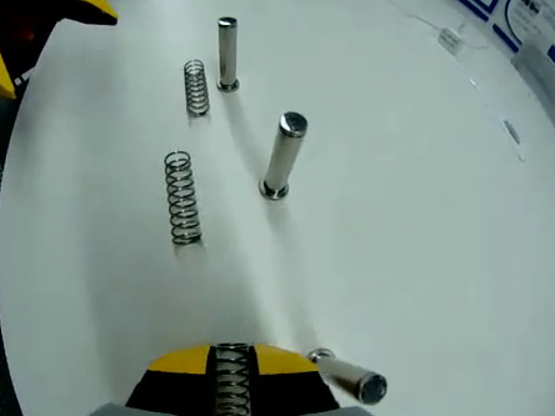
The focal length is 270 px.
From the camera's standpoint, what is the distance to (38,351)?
0.088 meters

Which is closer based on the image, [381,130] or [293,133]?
[293,133]

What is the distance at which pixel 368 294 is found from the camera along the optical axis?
5.42 inches

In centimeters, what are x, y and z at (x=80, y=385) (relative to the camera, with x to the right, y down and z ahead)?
(-10.3, 9.8, 8.9)

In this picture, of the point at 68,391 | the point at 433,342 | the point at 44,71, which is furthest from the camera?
the point at 44,71

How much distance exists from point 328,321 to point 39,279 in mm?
172

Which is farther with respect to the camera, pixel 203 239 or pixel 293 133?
pixel 203 239

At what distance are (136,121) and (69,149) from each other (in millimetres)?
55

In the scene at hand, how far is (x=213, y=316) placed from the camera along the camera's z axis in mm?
120

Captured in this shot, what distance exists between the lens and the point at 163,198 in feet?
0.458

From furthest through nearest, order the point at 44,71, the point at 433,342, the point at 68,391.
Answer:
the point at 44,71
the point at 433,342
the point at 68,391

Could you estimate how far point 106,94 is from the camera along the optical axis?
6.52 inches

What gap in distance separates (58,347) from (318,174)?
0.189 m

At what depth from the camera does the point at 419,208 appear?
0.547 feet

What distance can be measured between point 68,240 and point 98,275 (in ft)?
0.105

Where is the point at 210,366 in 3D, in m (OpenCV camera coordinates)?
(-0.022, 0.057, 0.080)

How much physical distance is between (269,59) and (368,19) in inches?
8.32

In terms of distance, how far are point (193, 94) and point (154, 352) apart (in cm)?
16.9

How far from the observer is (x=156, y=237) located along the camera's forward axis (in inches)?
5.12

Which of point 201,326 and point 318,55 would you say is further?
point 318,55

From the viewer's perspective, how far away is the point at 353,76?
21.1cm

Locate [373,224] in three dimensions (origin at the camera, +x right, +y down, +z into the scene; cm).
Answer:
(5.9, 0.9, 15.5)

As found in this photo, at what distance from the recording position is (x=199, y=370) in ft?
0.243
